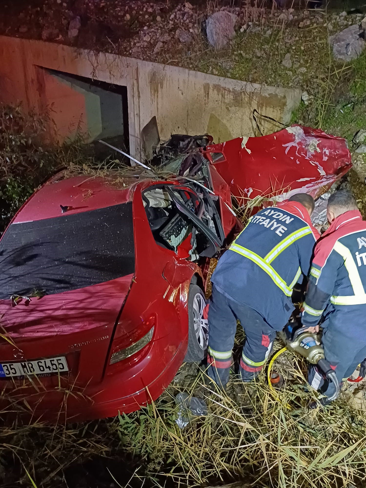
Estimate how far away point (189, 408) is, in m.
2.562
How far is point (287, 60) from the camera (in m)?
5.871
